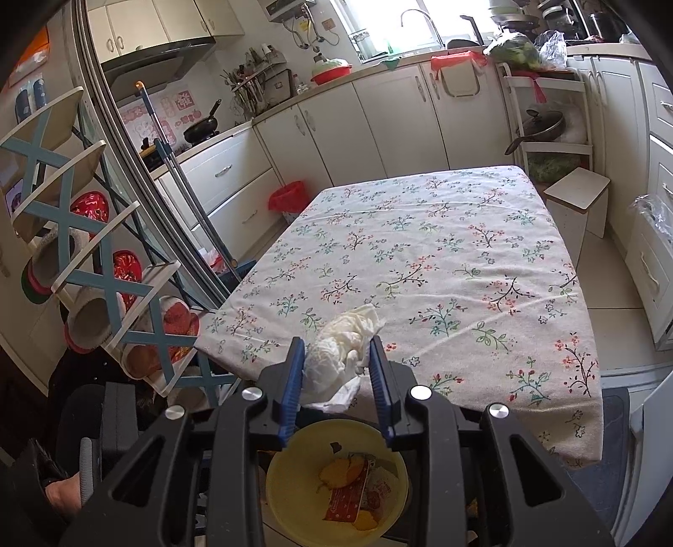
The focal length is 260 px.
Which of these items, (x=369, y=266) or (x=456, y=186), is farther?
(x=456, y=186)

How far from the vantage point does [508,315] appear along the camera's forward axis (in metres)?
0.20

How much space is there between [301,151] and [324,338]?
1.60 meters

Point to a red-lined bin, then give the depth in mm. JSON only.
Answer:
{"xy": [288, 200], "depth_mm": 1512}

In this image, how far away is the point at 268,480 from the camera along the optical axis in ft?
1.01

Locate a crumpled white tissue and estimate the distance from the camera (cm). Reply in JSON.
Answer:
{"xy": [340, 358], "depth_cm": 12.5}

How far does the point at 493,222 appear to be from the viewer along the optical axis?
1.022ft

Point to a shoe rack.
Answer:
(84, 261)

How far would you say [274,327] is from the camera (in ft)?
1.04

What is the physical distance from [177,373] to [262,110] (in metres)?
1.98

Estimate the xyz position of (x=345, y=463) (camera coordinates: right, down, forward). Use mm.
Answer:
(18, 351, 415)

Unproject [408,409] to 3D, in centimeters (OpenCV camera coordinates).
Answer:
(2.3, 4.0, 7.3)

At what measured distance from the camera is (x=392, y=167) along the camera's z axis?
1330 millimetres

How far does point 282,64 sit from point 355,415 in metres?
2.21

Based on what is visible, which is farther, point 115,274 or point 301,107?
point 301,107

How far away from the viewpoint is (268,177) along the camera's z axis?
1.59m

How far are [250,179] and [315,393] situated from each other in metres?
1.61

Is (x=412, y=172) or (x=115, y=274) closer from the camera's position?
(x=115, y=274)

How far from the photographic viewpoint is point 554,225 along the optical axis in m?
0.25

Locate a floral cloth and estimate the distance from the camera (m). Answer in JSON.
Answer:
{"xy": [441, 261], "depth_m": 0.297}

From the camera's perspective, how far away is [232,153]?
1.34 metres
